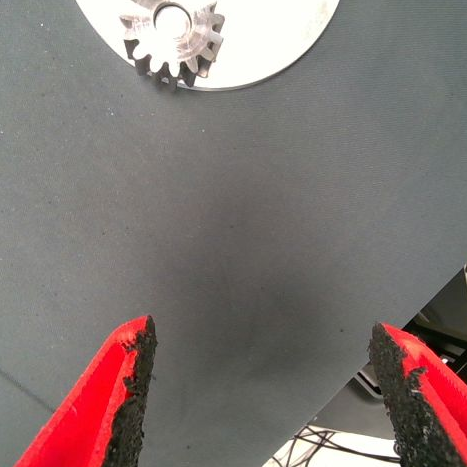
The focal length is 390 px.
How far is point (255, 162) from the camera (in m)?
0.20
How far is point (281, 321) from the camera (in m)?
0.21
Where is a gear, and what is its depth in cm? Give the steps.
Position in the image: (173, 40)
Opposite edges: (124, 42), (221, 42)
Apparent size = 221 − 124 = 97 px
True size ≈ 4.4 cm
Depth = focal length × true size ÷ apparent size = 390 × 4.4 ÷ 97 = 17.7 cm
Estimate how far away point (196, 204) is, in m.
0.20
